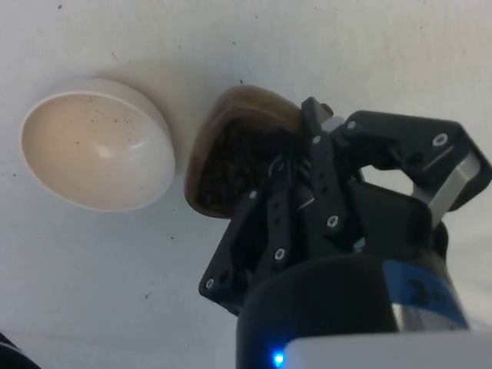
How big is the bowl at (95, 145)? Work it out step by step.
Physical size: about 11.8 cm
Edge pixels: (24, 159), (169, 134)
Size in the image = sqrt((169 - 24)^2 + (159 - 134)^2) = 147 px
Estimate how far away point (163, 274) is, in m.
0.557
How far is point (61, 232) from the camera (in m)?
0.511
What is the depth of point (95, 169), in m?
0.422
